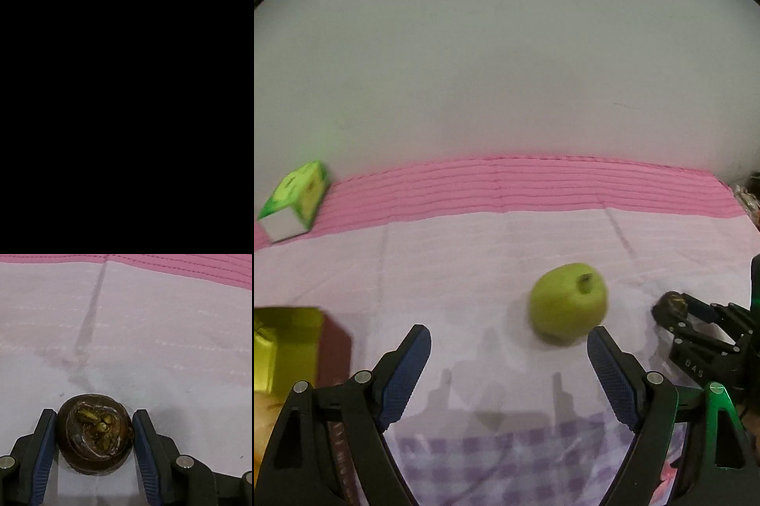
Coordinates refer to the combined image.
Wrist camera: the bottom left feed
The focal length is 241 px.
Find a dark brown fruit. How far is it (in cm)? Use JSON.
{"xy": [94, 439], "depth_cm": 9.4}
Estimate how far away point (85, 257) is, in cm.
23.6
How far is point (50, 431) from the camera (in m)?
0.096
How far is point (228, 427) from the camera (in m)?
0.119
